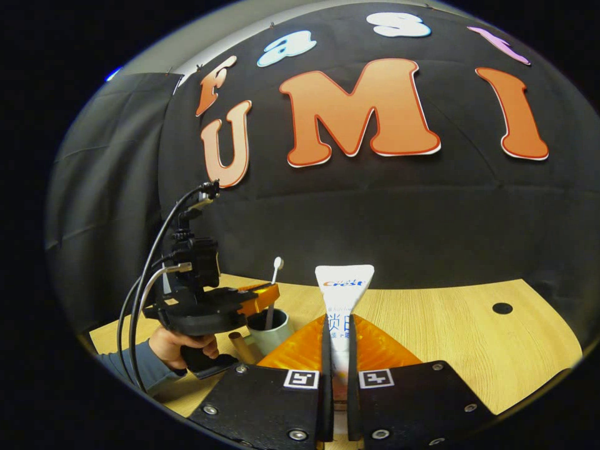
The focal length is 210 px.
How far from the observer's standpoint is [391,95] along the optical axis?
316 mm

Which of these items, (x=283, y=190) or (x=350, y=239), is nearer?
(x=350, y=239)

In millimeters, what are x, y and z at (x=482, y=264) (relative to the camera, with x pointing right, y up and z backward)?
(429, -108, -321)

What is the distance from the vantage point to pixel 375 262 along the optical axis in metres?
0.461

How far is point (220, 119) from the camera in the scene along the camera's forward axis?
1.947 feet

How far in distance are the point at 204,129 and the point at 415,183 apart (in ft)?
2.546

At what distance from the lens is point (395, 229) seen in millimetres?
413

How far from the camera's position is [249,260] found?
0.681 m

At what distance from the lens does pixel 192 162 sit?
71.6 centimetres

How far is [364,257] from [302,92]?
0.520 m

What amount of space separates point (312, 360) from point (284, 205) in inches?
19.25

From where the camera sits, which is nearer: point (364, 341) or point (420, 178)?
point (364, 341)

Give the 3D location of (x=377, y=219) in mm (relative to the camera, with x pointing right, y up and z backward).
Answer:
(174, 16, -429)

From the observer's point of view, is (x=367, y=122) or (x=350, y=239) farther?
(x=350, y=239)

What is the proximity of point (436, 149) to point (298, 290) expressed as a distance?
0.543 m

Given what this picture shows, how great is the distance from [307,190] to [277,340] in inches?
15.14

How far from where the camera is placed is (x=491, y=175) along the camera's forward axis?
0.848ft

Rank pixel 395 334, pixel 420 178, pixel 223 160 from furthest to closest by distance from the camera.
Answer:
pixel 223 160
pixel 420 178
pixel 395 334

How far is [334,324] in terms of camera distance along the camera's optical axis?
0.116 meters

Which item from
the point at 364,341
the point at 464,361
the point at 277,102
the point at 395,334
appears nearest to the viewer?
the point at 364,341

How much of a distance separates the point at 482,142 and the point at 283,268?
0.658m

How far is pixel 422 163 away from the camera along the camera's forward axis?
33.8 centimetres

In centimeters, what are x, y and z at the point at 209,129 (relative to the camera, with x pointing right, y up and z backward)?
(-37.1, 41.1, -63.5)
